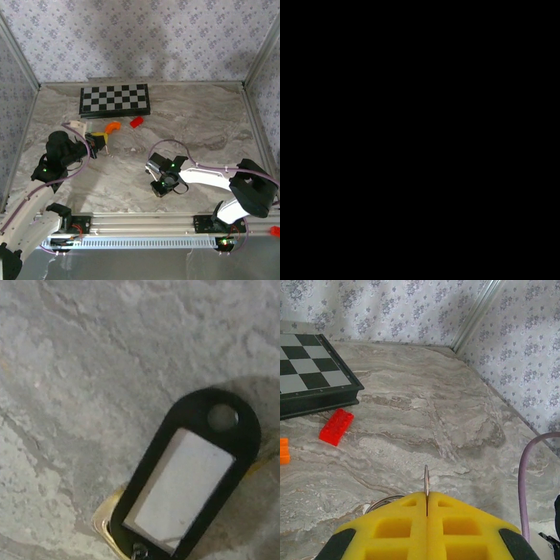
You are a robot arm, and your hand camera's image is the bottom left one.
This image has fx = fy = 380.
Input: Longest visible extent of the black key tag seen at (182, 478) (inches)?
Output: 1.9 in.
Input: Please work out how wide the black key tag seen at (182, 478) is. (in inches)
Output: 0.8 in.
Input: Find the distance between the black key tag seen at (182, 478) and the camera. (in inches)
Output: 3.4 in.
